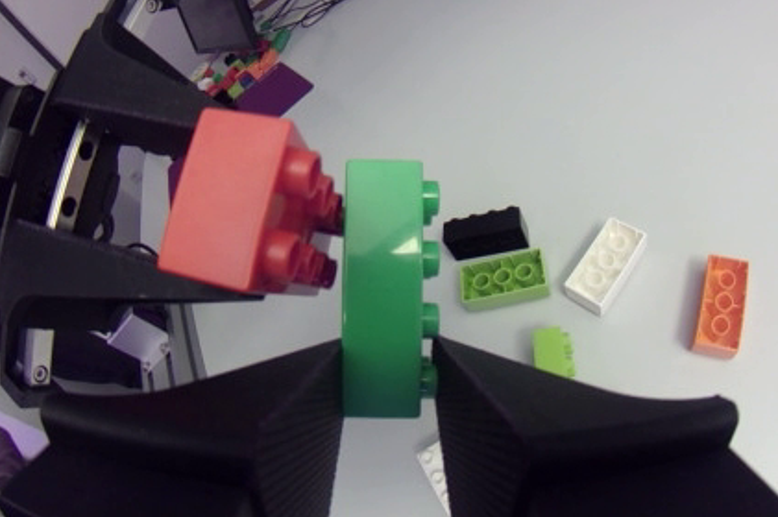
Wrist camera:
Q: Teleop here, how wide is the green brick at (385, 287) so I can set the jaws? [m] A rough figure will do. Return JSON.
A: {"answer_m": 0.02}
Q: Which of these two is further from the camera: the green brick at (385, 287), the red brick at (243, 204)? Return JSON.
A: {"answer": "green brick"}
Q: how long the green brick at (385, 287) in real life
[m] A rough figure will do. Return JSON.
A: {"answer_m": 0.07}
Q: In the actual world, the red brick at (243, 204) is how far from the green brick at (385, 287)? [m] A rough figure will do. Return JSON.
A: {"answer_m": 0.06}
